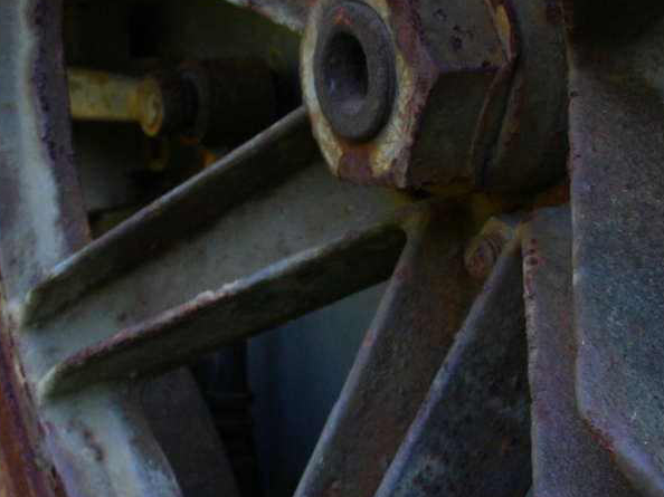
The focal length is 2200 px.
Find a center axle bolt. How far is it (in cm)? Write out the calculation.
Position in the image: (440, 65)
Opposite edges: (302, 85), (563, 47)
Size in the image = √((563 - 302)² + (85 - 47)²) = 264 px
Physical size ≈ 13.1 cm
Distance from the camera = focal length × physical size / size in the image = 2200 × 13.1 / 264 = 109.2 cm
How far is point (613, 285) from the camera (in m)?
0.985
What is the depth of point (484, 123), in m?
1.091
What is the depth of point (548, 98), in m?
1.102
